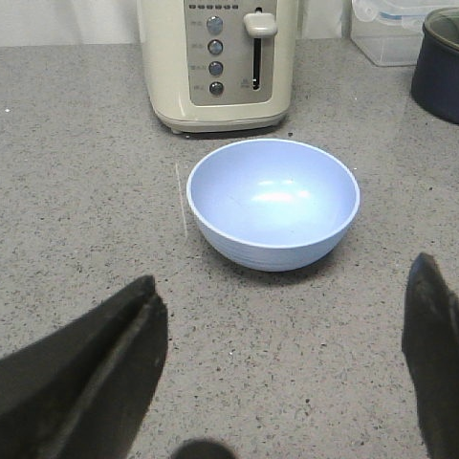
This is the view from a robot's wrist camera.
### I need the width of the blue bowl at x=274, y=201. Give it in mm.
125

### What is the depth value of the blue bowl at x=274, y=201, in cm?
41.5

